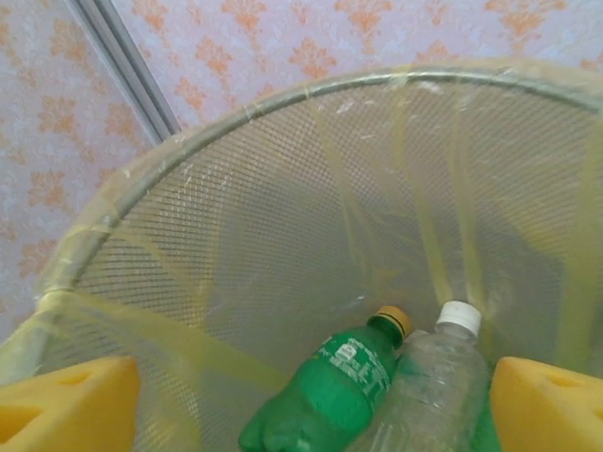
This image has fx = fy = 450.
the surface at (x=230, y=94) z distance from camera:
61 cm
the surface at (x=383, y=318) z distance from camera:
35 cm
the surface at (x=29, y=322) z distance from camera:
18 cm
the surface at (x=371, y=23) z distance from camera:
43 cm
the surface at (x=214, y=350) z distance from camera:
27 cm
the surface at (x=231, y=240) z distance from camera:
26 cm
